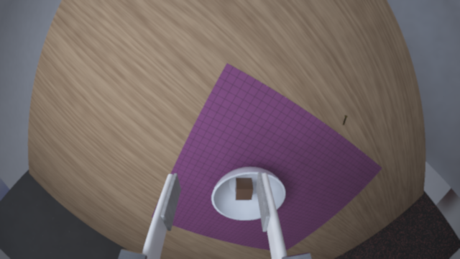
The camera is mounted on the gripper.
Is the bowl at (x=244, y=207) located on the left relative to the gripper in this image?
nope

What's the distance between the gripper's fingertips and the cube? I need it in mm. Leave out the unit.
156

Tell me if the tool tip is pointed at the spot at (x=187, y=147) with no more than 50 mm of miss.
nope

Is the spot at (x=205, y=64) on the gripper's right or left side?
left

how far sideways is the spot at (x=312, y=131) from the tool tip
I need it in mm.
140 to the right

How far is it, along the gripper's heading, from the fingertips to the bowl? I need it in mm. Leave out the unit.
112

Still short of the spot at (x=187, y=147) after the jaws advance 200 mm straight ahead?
nope

